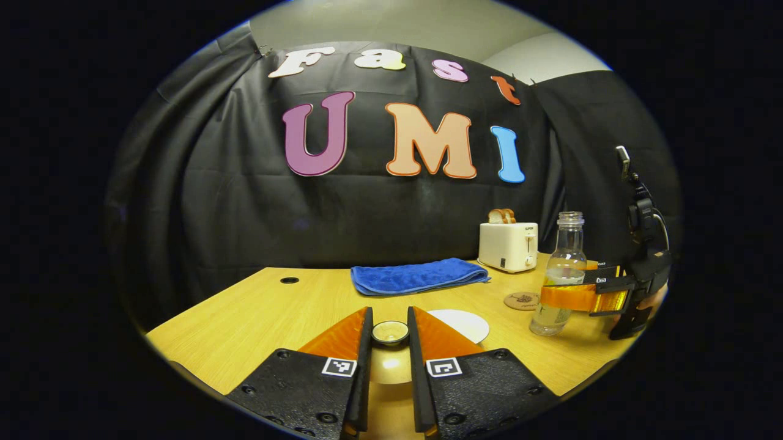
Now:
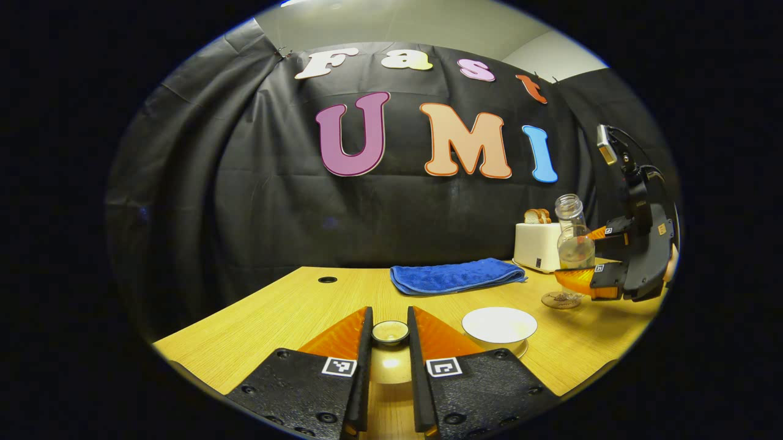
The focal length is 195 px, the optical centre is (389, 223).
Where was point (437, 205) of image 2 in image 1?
[399, 205]
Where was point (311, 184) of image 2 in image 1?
[275, 184]
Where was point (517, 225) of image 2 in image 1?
[481, 225]
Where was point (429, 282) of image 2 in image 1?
[388, 283]
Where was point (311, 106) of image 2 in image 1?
[279, 105]
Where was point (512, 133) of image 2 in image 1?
[479, 133]
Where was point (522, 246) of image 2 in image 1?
[486, 246]
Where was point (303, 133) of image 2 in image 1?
[269, 132]
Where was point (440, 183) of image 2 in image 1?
[402, 182]
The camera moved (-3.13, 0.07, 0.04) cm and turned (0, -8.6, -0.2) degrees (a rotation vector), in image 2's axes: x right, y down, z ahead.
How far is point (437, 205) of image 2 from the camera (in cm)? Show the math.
In image 1: (399, 205)
Lens distortion: small
Corrected for the turn = (399, 205) rotated by (0, 8.6, 0.2) degrees = (429, 205)
Disparity in x = 429 - 437 = -8 px, too small to triangulate
Depth ~ 62.3 cm
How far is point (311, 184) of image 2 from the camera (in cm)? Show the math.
In image 1: (275, 184)
Lens distortion: too large to triangulate
Depth ~ 61.9 cm
